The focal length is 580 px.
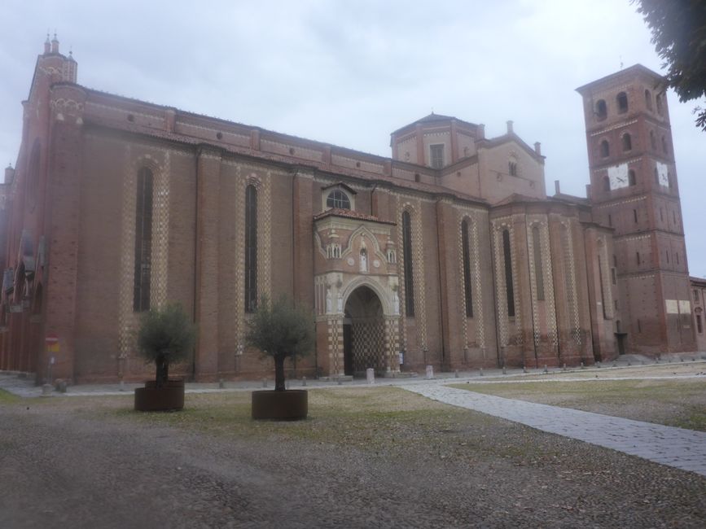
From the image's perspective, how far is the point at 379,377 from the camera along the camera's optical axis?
106 feet

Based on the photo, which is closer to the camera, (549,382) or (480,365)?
(549,382)

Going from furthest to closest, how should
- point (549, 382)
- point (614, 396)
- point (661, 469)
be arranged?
point (549, 382) → point (614, 396) → point (661, 469)

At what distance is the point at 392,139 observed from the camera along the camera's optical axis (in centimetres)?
4900

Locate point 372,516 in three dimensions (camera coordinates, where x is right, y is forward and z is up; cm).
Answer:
(20, 587, -257)

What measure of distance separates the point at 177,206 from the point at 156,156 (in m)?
2.64

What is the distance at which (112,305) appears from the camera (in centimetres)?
2567

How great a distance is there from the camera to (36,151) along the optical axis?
103ft

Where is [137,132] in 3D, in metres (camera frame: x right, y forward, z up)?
(-10.39, 27.73, 6.37)

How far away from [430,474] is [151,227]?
22934 millimetres

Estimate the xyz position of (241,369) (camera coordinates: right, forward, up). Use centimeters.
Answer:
(-550, 2842, -520)

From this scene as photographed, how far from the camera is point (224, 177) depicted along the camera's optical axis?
3012 centimetres

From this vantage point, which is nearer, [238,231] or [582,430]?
[582,430]

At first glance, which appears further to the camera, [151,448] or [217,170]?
[217,170]

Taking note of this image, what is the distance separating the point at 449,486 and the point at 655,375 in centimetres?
2378

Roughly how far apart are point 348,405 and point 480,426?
6.11m

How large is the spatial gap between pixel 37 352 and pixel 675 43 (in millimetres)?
26753

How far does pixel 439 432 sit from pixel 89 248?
19.8m

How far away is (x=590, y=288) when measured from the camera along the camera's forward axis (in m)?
43.1

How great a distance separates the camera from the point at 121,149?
89.7 feet

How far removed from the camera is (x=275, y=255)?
3102 centimetres

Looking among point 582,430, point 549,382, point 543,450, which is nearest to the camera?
point 543,450

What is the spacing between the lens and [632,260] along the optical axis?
48094 mm
